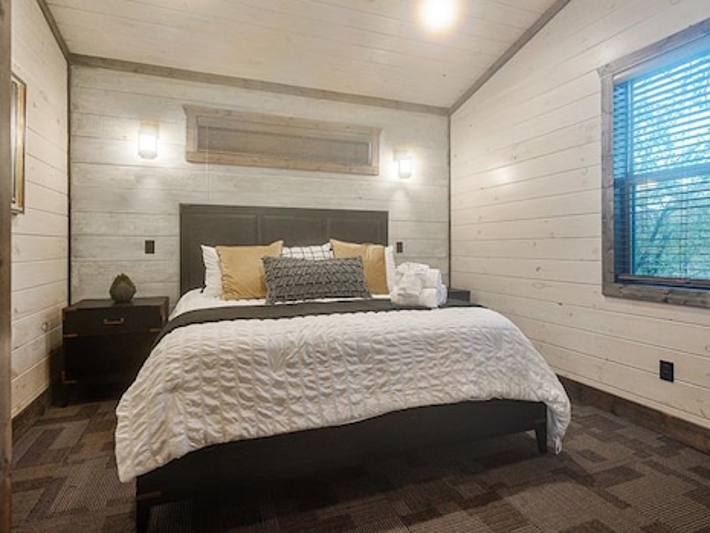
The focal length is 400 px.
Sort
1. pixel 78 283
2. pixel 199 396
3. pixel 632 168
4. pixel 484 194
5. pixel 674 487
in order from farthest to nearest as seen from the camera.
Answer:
pixel 484 194, pixel 78 283, pixel 632 168, pixel 674 487, pixel 199 396

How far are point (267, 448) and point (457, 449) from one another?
3.42 ft

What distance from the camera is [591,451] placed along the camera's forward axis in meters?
2.10

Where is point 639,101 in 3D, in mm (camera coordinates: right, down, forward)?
(1686, -986, 2342)

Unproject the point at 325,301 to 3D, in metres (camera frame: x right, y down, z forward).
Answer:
(-0.18, 0.21, 2.46)

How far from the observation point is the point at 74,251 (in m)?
2.98

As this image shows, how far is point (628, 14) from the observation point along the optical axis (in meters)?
2.35

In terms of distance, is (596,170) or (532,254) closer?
(596,170)

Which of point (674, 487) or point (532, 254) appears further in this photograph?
point (532, 254)

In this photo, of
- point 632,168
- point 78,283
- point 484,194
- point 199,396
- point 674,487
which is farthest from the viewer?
point 484,194

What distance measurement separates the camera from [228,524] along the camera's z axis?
1.56m

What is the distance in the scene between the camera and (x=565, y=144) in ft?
9.02

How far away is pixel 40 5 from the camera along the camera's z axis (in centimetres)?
234

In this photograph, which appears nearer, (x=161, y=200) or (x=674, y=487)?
(x=674, y=487)

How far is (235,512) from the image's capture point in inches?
64.3

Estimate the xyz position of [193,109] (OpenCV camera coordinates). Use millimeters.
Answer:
(-1331, -1298, 3199)

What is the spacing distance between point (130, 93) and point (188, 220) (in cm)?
108

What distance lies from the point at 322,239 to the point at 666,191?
7.97 ft

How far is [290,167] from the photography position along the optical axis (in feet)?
11.4

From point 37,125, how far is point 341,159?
226cm

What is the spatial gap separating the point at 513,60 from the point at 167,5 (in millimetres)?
2615

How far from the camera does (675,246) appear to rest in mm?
2237

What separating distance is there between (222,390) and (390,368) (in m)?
0.69
